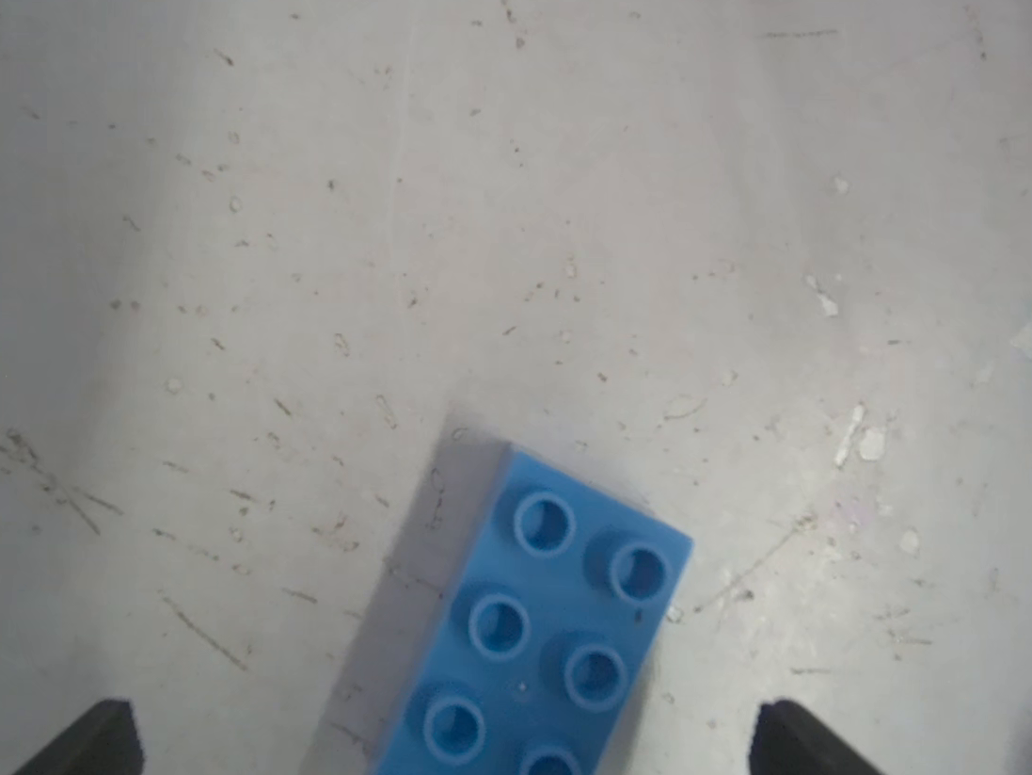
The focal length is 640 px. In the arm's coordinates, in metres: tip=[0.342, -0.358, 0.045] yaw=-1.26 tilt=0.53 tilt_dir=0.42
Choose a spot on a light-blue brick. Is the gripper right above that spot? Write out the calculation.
Light-blue brick: at (518, 681)
Spot straight below the gripper: (458, 724)
Error right in the image: about 0.010 m
Error up in the image: about 0.005 m
Image right, in the arm's axes = (cos(yaw), sin(yaw)) = (cos(-1.26), sin(-1.26)) = (0.306, -0.952)
Image up, in the arm's axes = (-sin(yaw), cos(yaw)) = (0.952, 0.306)
Move = error right * image right + error up * image up = 0.010 * (0.306, -0.952) + 0.005 * (0.952, 0.306) = (0.008, -0.008) m
New position = tip + move = (0.342, -0.358) + (0.008, -0.008) = (0.350, -0.366) m
Length of the move = sqrt(0.008^2 + (-0.008)^2) = 0.011 m
Lined up (within 0.02 m)? 0.011 < 0.02, so yes
